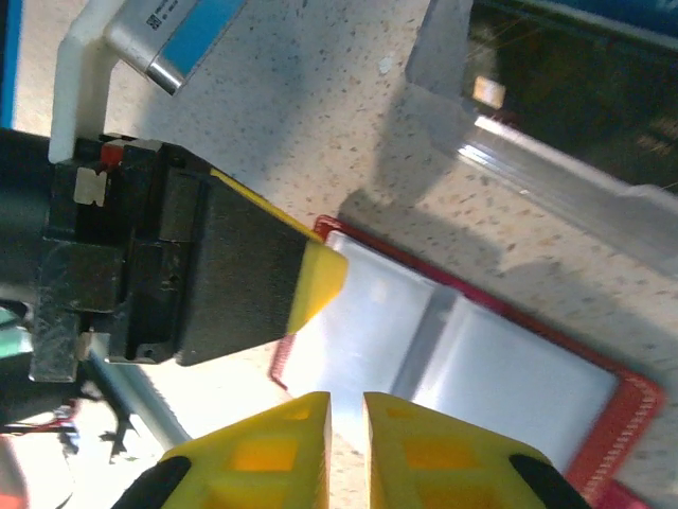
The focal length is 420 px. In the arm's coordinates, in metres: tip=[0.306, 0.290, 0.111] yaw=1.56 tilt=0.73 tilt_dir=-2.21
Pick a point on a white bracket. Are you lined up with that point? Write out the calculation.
White bracket: at (90, 48)
Going straight down, the gripper lands at: (478, 333)
Gap right in the image ≈ -0.071 m
Gap up in the image ≈ 0.092 m
Image right, in the arm's axes = (cos(yaw), sin(yaw)) = (cos(1.56), sin(1.56)) = (0.011, 1.000)
Image up, in the arm's axes = (-sin(yaw), cos(yaw)) = (-1.000, 0.011)
Move = gap right × image right + gap up × image up = -0.071 × (0.011, 1.000) + 0.092 × (-1.000, 0.011) = (-0.093, -0.070) m
Target = tip + move = (0.306, 0.290) + (-0.093, -0.070) = (0.213, 0.220) m
Length of the move = √((-0.093)² + (-0.070)²) = 0.116 m
Lined up (within 0.02 m)? 0.116 ≥ 0.02, so no
